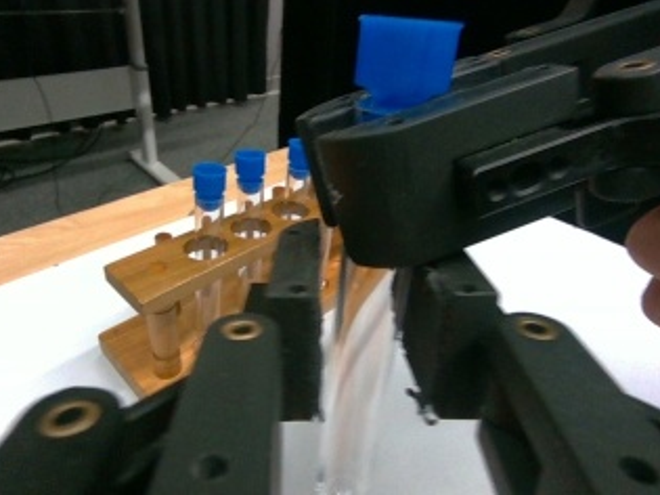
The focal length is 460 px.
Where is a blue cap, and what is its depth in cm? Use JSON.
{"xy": [208, 173], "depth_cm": 21.4}
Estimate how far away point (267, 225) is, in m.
0.257
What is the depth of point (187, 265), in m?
0.220
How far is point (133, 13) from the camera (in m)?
1.481
